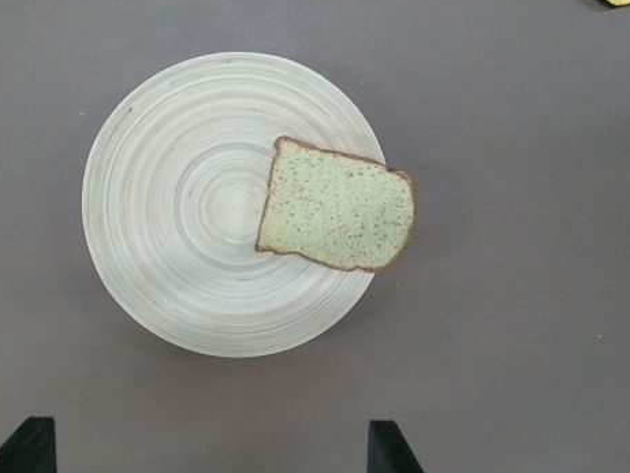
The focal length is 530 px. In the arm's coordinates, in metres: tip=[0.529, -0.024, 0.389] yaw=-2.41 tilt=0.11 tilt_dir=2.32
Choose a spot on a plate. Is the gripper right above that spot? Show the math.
Plate: at (178, 168)
Spot straight below the gripper: (236, 213)
Offset right in the picture ≈ -0.057 m
Offset up in the picture ≈ 0.049 m
Picture right, in the arm's axes = (cos(yaw), sin(yaw)) = (cos(-2.41), sin(-2.41)) = (-0.744, -0.668)
Picture up, in the arm's axes = (-sin(yaw), cos(yaw)) = (0.668, -0.744)
Move = offset right × picture right + offset up × picture up = -0.057 × (-0.744, -0.668) + 0.049 × (0.668, -0.744) = (0.075, 0.002) m
Target = tip + move = (0.529, -0.024) + (0.075, 0.002) = (0.604, -0.022) m
Length of the move = √(0.075² + 0.002²) = 0.075 m
Lined up (within 0.02 m)? 0.075 ≥ 0.02, so no
